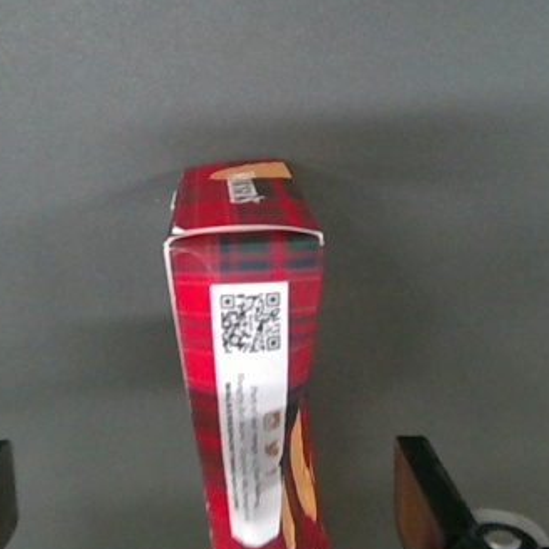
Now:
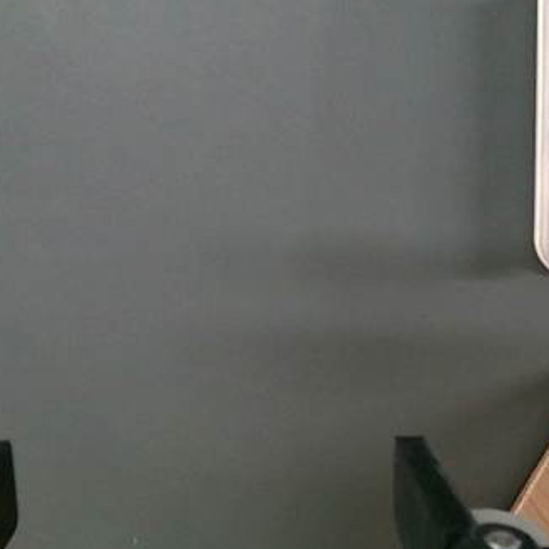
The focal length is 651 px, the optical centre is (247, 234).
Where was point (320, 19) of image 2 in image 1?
[452, 90]
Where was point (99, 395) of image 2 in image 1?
out of view
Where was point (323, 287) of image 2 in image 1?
hidden
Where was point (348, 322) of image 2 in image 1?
out of view
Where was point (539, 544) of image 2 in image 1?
on the gripper
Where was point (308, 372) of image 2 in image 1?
out of view
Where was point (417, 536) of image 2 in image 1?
on the gripper
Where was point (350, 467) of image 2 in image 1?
out of view
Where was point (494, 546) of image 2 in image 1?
on the gripper
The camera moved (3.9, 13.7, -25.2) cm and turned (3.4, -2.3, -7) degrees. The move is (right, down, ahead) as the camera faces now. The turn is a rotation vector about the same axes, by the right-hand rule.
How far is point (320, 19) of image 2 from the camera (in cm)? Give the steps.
Match in image 1: (452, 90)
Lens distortion: small
With the camera's turn undone = (452, 90) rotated by (-3.4, 2.3, 7) degrees = (493, 156)
Shift in x = 493 - 320 = 173 px
Pixels from centre = 493 - 247 = 246 px
Depth = (focal length * move right - pixels from centre * move ahead) / shift = (651 * 3.9 - 246 * (-25.2)) / 173 = (2538.9 - (-6199.2)) / 173 = 8738.1 / 173 = 50.5 cm
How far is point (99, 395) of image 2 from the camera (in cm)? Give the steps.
Match in image 1: out of view, so can't triangulate
Depth: about 58.1 cm
